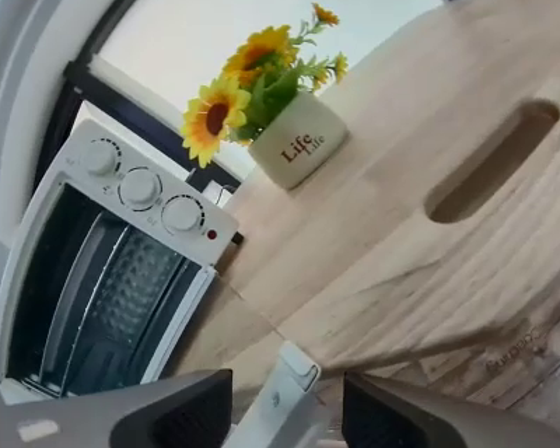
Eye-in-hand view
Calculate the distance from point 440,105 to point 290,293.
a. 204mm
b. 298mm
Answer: a
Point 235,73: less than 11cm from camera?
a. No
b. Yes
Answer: a
